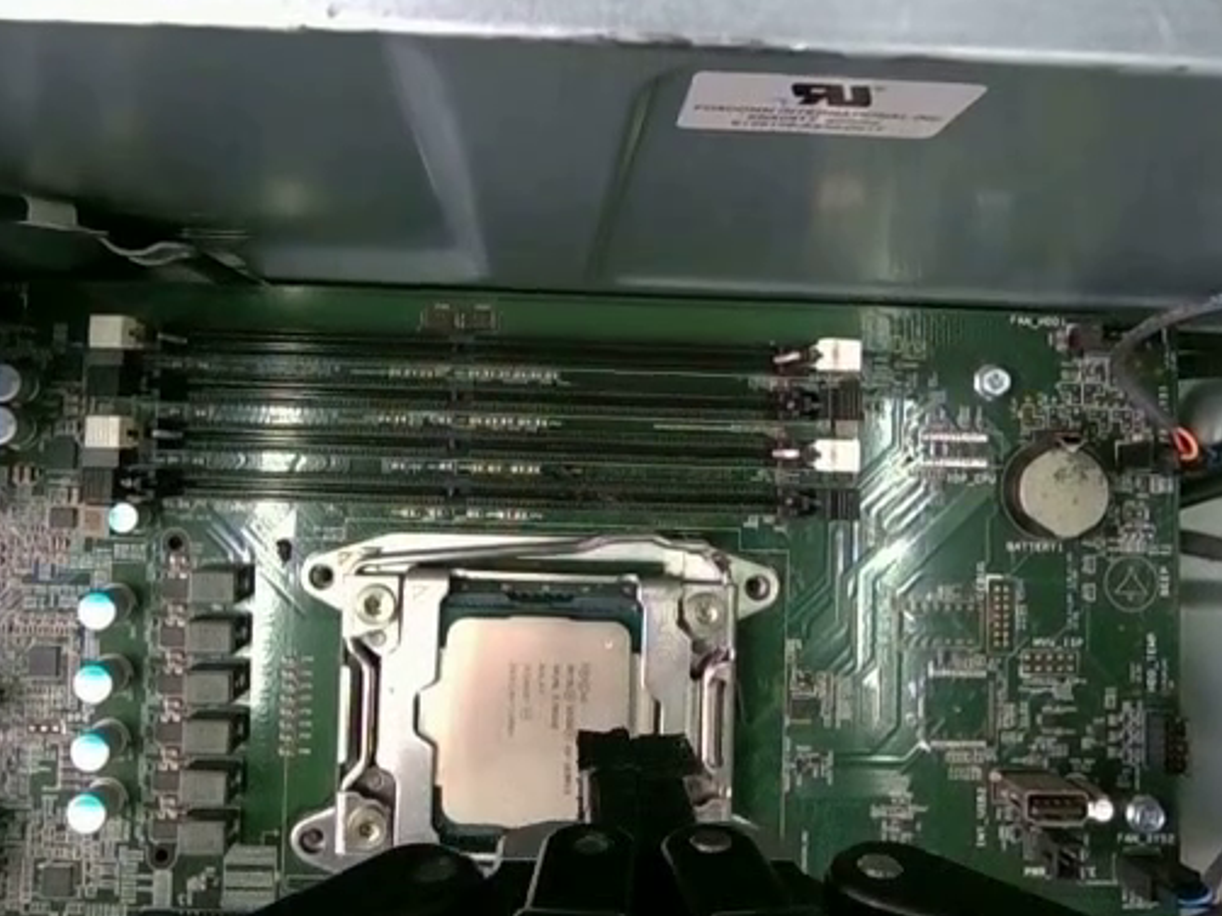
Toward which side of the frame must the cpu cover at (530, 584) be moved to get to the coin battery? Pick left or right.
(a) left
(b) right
(b)
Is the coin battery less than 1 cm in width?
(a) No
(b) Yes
(a)
